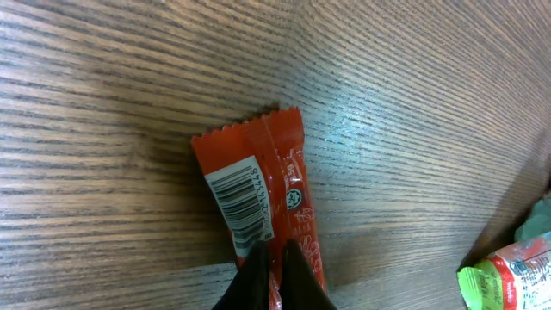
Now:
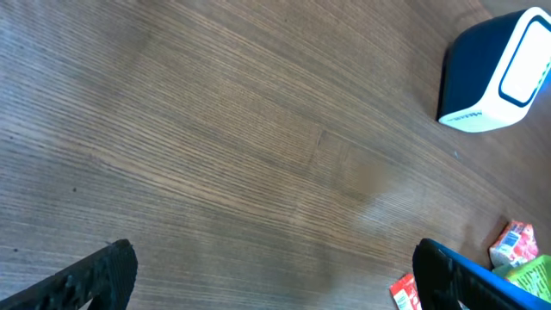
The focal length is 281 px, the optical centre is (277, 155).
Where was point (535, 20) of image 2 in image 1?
out of view
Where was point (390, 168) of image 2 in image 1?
[436, 12]
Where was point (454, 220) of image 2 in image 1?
[524, 124]
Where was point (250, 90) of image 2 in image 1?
out of view
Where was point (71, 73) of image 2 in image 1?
out of view
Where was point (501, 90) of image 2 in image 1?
out of view
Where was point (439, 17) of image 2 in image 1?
out of view
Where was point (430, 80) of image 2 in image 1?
out of view
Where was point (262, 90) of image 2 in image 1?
out of view
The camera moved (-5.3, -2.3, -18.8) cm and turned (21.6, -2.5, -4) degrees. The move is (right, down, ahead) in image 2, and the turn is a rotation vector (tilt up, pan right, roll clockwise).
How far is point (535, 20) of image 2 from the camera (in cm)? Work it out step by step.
Match in image 1: out of view, so can't triangulate
Estimated depth: about 28.3 cm
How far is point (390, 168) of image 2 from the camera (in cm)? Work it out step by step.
Match in image 1: (436, 12)
Lens distortion: small
With the camera's turn undone = (436, 12) rotated by (-21.6, 2.5, 4) degrees = (441, 137)
Parallax in x = 441 - 390 = 51 px
Pixels from centre = 441 - 277 = 164 px
Depth = (focal length * move right - pixels from centre * move ahead) / parallax = (281 * (-5.3) - 164 * (-18.8)) / 51 = (-1489.3 - (-3083.2)) / 51 = 1593.9 / 51 = 31.3 cm
